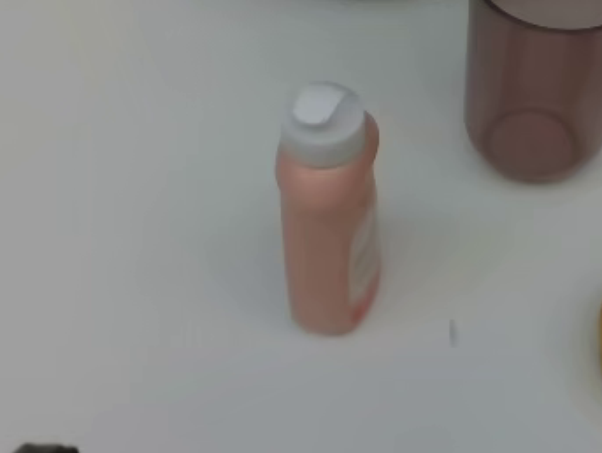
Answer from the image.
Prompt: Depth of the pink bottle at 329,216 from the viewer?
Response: Roughly 13.9 in

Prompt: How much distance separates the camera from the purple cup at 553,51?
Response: Roughly 15.0 in

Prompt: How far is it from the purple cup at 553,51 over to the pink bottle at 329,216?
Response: Roughly 4.1 in

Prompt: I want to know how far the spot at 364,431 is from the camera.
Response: Roughly 15.6 in

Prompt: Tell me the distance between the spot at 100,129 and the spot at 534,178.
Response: Roughly 7.6 in

